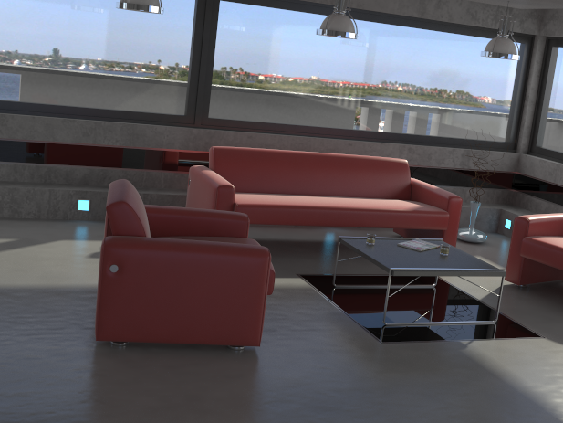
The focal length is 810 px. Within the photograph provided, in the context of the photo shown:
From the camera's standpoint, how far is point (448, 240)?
8.18 metres

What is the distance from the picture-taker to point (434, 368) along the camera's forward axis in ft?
17.2

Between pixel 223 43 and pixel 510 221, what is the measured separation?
4.05 meters

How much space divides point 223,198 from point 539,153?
187 inches

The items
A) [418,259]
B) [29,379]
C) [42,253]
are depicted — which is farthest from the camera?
[42,253]

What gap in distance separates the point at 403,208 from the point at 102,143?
3.15m

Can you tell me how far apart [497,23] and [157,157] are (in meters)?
4.43

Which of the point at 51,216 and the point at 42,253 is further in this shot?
the point at 51,216

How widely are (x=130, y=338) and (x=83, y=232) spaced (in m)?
2.90

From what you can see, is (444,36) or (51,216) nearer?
(51,216)

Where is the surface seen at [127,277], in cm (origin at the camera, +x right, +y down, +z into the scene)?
(-93, 39, 492)

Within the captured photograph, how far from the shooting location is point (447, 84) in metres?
9.80

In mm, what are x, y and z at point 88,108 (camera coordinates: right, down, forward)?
(-1976, -1061, 8352)

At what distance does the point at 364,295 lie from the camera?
6.70 metres

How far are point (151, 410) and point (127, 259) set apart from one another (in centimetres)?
102

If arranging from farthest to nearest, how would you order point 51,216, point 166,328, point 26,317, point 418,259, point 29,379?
point 51,216
point 418,259
point 26,317
point 166,328
point 29,379

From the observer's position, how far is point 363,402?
4.62 meters

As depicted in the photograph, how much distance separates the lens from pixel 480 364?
541cm

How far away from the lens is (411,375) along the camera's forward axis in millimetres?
5103

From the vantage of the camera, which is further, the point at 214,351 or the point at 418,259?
the point at 418,259

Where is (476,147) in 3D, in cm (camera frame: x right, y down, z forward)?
(245, -80, 1006)

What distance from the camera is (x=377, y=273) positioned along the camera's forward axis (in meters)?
7.41

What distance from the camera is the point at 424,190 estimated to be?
27.9ft
